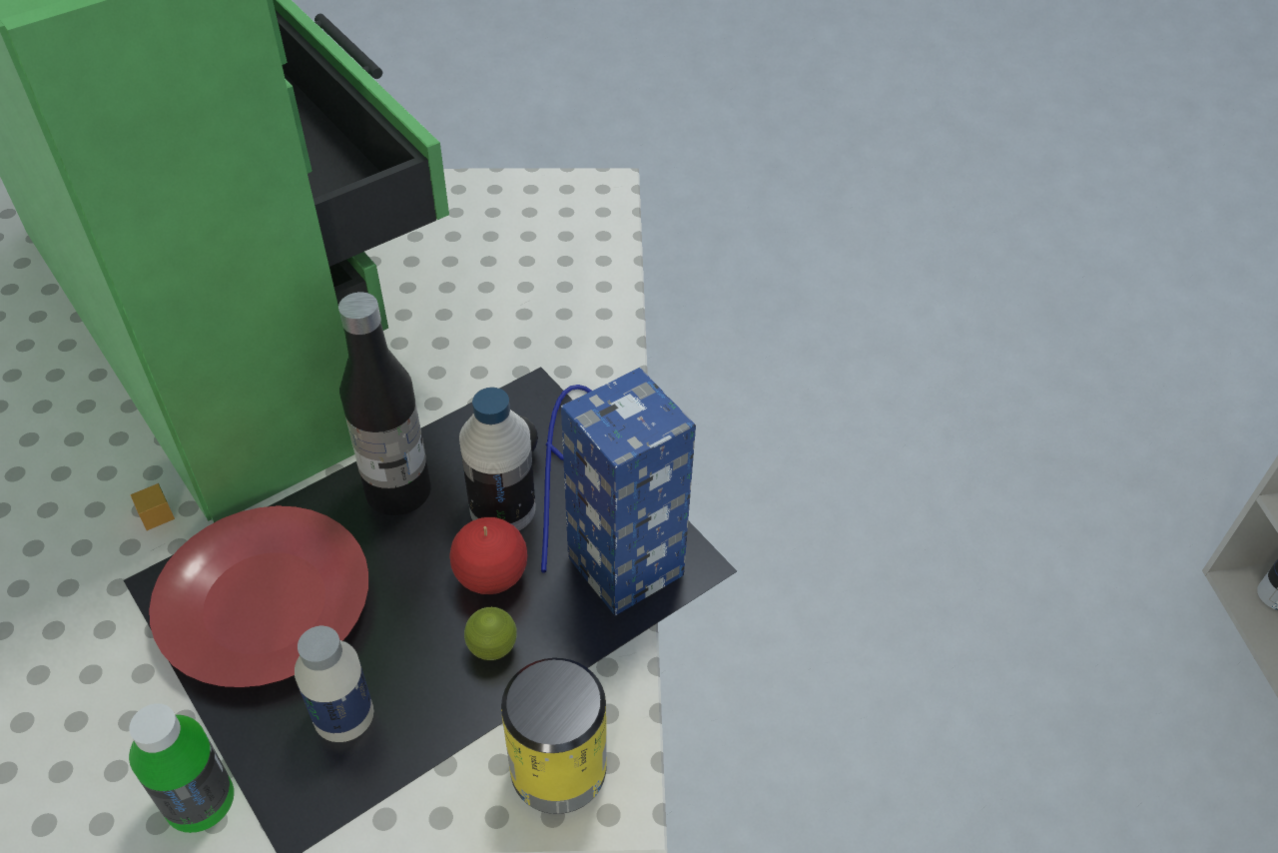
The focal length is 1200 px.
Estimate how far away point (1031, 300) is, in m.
2.49
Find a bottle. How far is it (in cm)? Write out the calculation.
Location: (381, 414)
Edges: (344, 410), (414, 396)
Span in pixels = sqrt((414 - 344)^2 + (410 - 396)^2) = 71 px
True span: about 5.8 cm
Depth = focal length * true span / span in pixels = 1200 * 5.8 / 71 = 98.0 cm
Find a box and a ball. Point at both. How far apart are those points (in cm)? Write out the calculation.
Box: at (627, 487), depth: about 89.5 cm
Ball: at (490, 633), depth: about 95.9 cm
Difference in the image plane: about 16.3 cm
Depth difference = 95.9 - 89.5 = 6.4 cm
Total distance = sqrt(difference in the image plane^2 + depth difference^2) = sqrt(16.3^2 + 6.4^2) = 17.5 cm
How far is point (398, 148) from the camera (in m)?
1.01
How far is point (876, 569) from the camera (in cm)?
204.2
